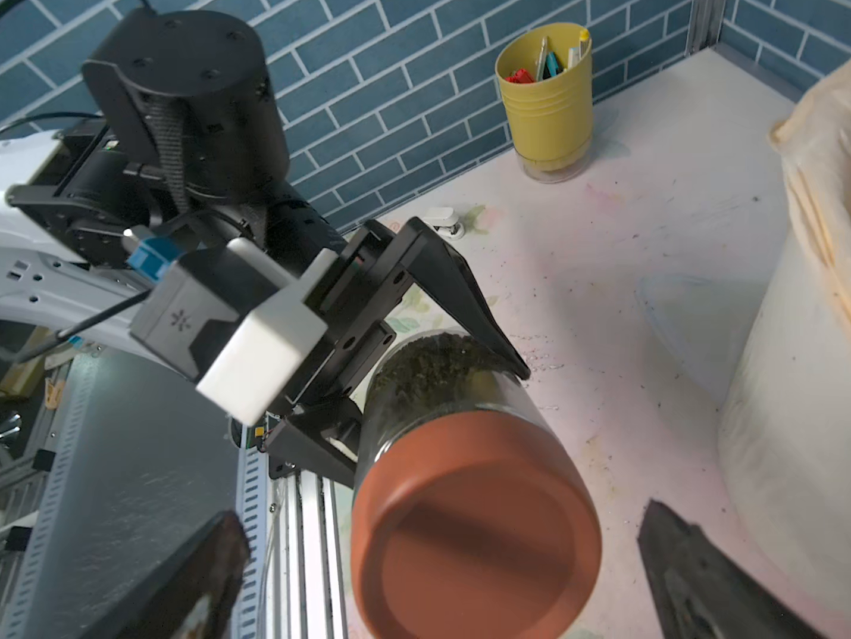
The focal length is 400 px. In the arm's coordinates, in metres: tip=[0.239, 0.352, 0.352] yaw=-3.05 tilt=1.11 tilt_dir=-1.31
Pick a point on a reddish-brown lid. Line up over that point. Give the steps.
Reddish-brown lid: at (474, 538)
Where the gripper would land: (463, 538)
Offset right in the image ≈ 0.002 m
Offset up in the image ≈ 0.000 m
Image right, in the arm's axes = (cos(yaw), sin(yaw)) = (cos(-3.05), sin(-3.05)) = (-0.996, -0.091)
Image up, in the arm's axes = (-sin(yaw), cos(yaw)) = (0.091, -0.996)
Move = offset right × image right + offset up × image up = 0.002 × (-0.996, -0.091) + 0.000 × (0.091, -0.996) = (-0.002, 0.000) m
Goal = tip + move = (0.239, 0.352) + (-0.002, 0.000) = (0.237, 0.352) m
Length of the move = √((-0.002)² + 0.000²) = 0.002 m
Lined up before the move (within 0.02 m)? 0.002 < 0.02, so yes
